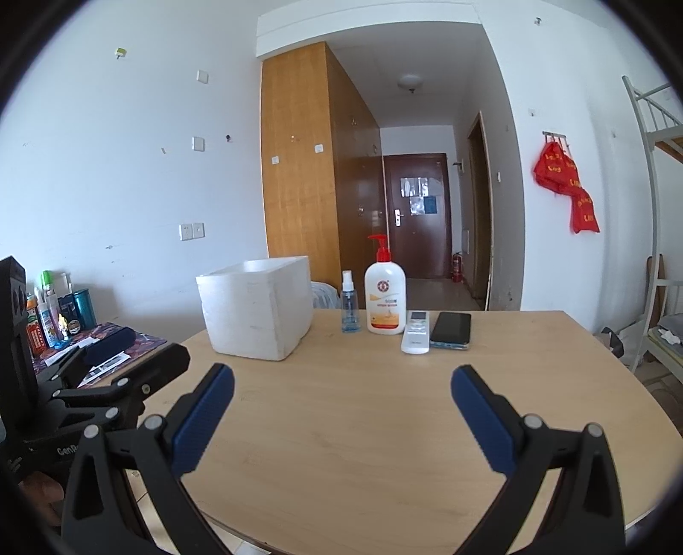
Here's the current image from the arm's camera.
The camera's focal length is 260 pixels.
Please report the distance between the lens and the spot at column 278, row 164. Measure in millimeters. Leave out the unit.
1790
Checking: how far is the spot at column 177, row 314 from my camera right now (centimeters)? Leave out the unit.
118.3
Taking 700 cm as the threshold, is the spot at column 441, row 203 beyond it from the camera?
no
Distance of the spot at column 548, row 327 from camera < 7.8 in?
no
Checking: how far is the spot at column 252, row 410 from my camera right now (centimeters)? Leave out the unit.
31.5
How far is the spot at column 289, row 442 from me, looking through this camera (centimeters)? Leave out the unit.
25.8
